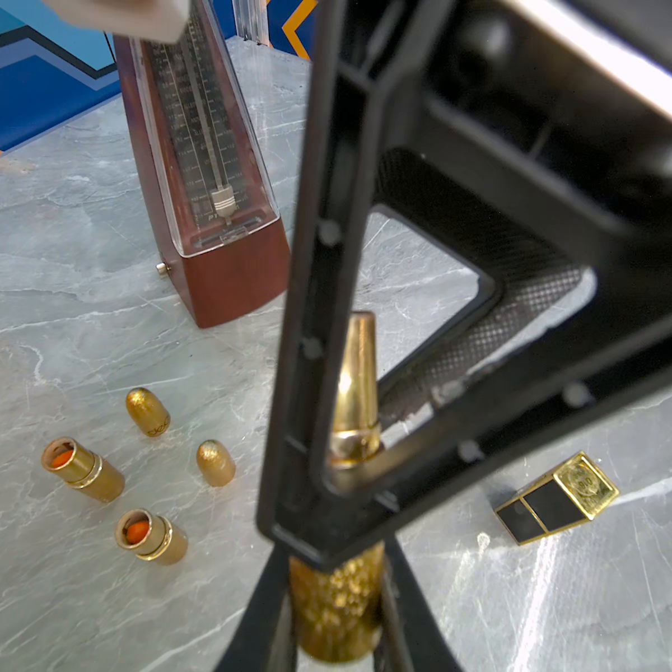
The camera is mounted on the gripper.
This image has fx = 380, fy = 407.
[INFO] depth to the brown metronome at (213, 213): 25.8 centimetres
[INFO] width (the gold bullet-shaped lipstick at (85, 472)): 2.0 centimetres
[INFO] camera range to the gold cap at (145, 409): 23.6 centimetres
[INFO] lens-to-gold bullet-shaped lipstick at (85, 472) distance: 20.2 centimetres
